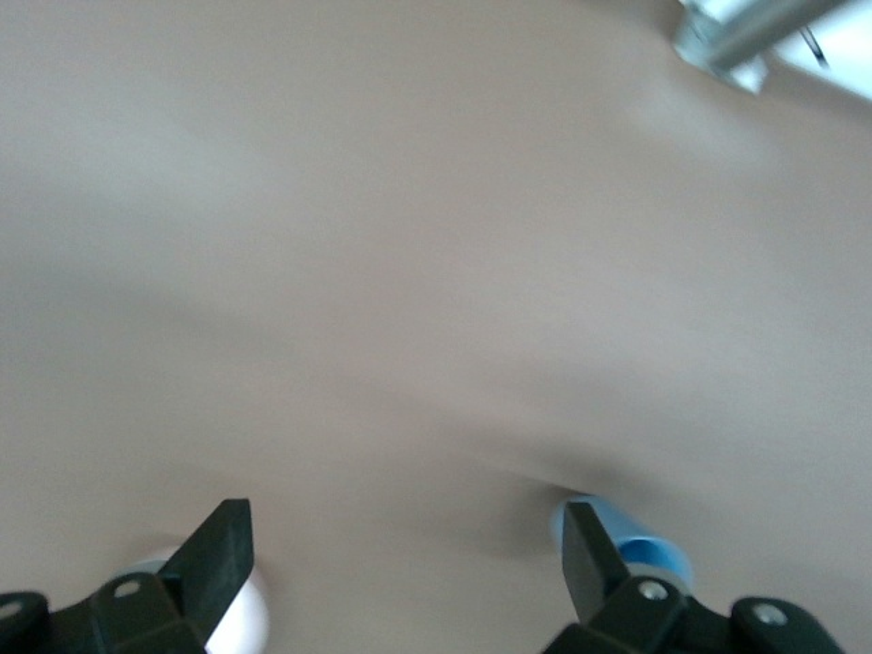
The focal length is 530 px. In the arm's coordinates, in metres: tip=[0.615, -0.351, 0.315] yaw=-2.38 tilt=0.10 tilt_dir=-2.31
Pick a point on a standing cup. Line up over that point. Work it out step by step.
Standing cup: at (646, 549)
Going straight down, the gripper lands at: (395, 377)
Offset right in the picture: about 0.185 m
Offset up in the picture: about -0.126 m
Picture right, in the arm's axes = (cos(yaw), sin(yaw)) = (cos(-2.38), sin(-2.38)) = (-0.724, -0.690)
Picture up, in the arm's axes = (-sin(yaw), cos(yaw)) = (0.690, -0.724)
Move = offset right * picture right + offset up * picture up = 0.185 * (-0.724, -0.690) + (-0.126) * (0.690, -0.724) = (-0.221, -0.036) m
Goal = tip + move = (0.615, -0.351) + (-0.221, -0.036) = (0.394, -0.387) m
Length of the move = sqrt((-0.221)^2 + (-0.036)^2) = 0.224 m
Lined up to begin with (within 0.02 m)? 0.224 >= 0.02, so no
